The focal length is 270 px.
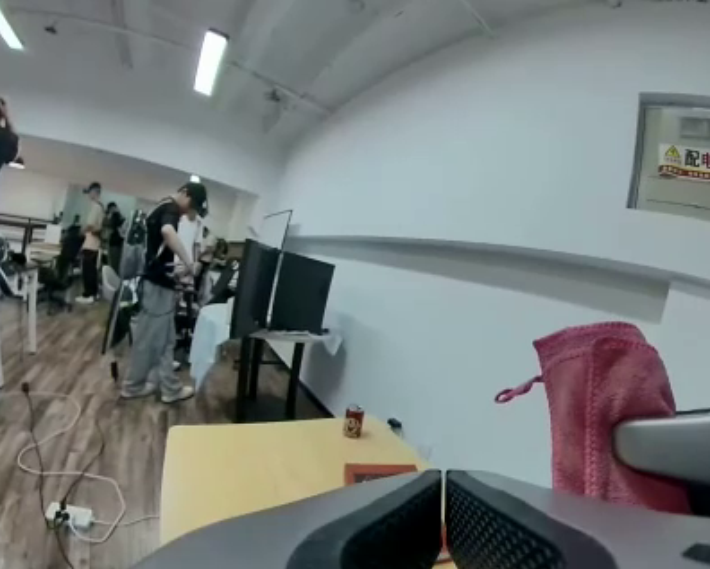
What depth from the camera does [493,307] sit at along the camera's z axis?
3.828 ft

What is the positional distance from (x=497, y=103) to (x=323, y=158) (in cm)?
227.6

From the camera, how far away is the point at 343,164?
2.702m

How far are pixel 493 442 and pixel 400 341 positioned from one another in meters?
0.836

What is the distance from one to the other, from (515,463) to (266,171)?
5.209 meters

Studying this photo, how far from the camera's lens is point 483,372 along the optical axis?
111.5 centimetres

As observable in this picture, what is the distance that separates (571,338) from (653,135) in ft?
4.273

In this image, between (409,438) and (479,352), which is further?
(409,438)

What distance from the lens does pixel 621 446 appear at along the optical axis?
7.4 cm

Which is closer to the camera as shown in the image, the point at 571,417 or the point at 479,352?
the point at 571,417

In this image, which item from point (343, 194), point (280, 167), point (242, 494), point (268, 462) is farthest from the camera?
point (280, 167)

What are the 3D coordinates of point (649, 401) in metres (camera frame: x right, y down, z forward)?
(0.143, 0.053, 0.073)

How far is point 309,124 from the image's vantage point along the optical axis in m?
4.013

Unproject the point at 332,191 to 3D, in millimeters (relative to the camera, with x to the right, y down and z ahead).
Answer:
(-237, -905, 2719)

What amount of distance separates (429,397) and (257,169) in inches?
183.81

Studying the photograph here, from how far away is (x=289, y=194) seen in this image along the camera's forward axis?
3951mm

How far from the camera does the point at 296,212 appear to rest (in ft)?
11.403

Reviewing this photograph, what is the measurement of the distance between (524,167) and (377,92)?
221.3cm

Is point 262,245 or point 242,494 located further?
point 262,245

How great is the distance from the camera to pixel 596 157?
0.786 m

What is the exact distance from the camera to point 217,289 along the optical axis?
11.090 ft

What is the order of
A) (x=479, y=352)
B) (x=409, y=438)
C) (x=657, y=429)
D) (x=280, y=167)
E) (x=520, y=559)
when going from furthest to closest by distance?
(x=280, y=167), (x=409, y=438), (x=479, y=352), (x=657, y=429), (x=520, y=559)

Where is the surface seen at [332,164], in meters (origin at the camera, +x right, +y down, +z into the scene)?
(-0.274, -1.277, 2.942)
